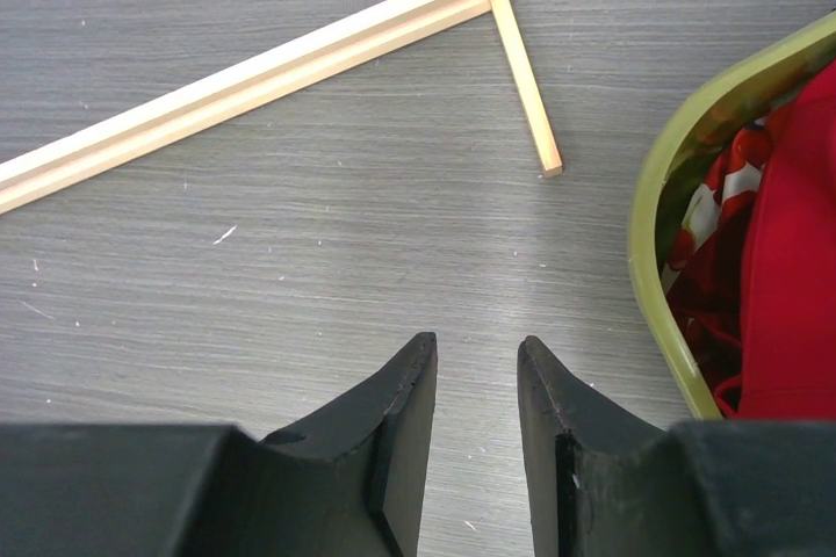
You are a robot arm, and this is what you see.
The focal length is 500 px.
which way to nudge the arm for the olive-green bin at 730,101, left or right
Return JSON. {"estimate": "right"}
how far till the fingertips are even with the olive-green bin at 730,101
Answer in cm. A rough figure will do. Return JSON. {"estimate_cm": 10}
